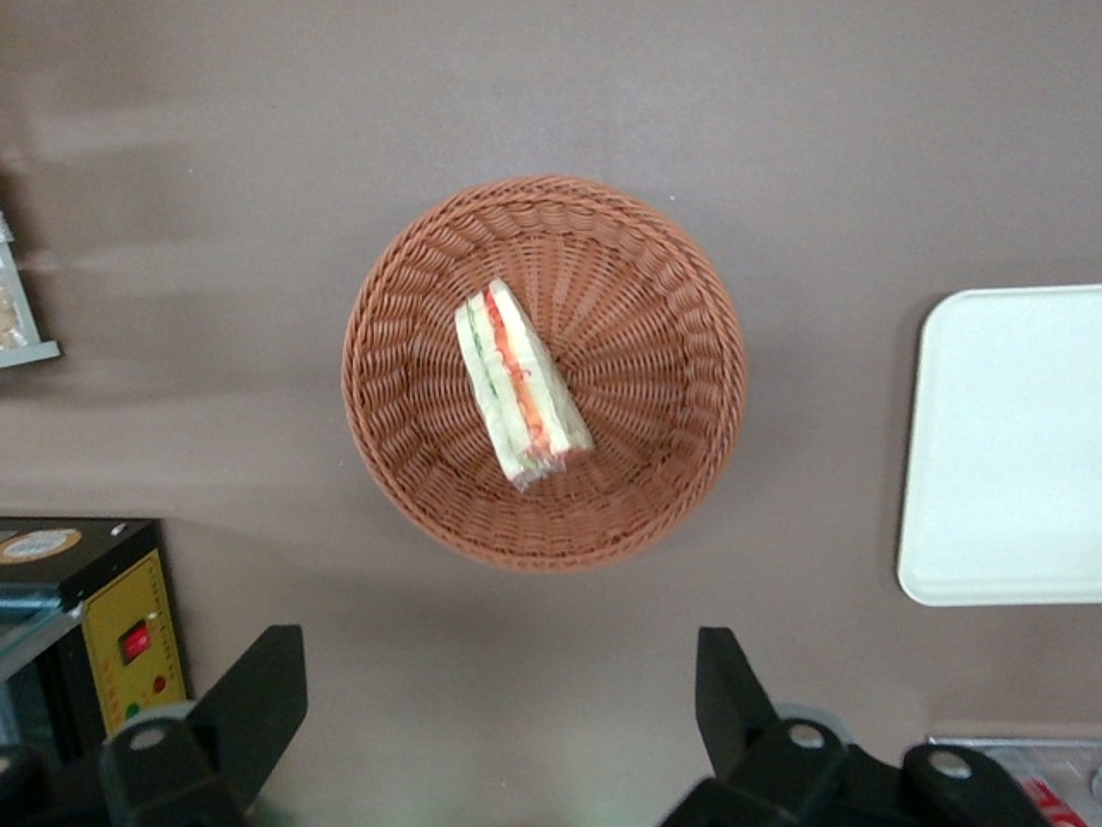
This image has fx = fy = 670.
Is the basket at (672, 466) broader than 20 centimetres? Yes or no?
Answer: yes
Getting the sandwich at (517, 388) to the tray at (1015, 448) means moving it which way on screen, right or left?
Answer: right
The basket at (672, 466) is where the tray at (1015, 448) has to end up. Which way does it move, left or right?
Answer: left
